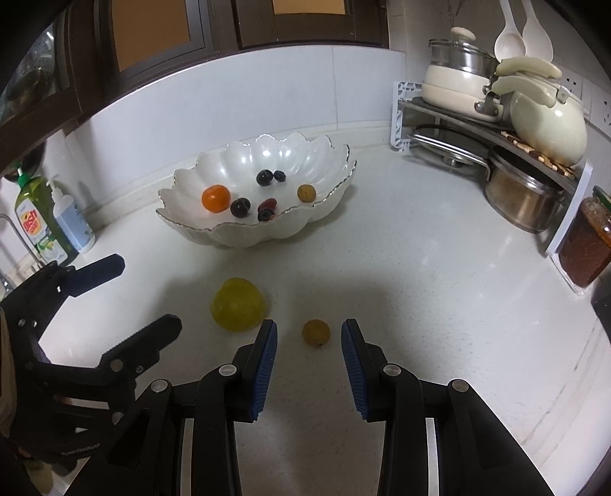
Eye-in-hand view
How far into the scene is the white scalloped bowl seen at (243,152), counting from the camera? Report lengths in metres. 0.387 m
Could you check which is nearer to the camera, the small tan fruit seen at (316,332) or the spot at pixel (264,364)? The spot at pixel (264,364)
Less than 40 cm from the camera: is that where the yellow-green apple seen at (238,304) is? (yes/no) Yes
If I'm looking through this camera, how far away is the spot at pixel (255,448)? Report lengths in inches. 5.2 in
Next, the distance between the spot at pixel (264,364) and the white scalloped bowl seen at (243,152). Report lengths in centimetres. 39.8 cm
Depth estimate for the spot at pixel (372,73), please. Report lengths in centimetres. 36.9 cm
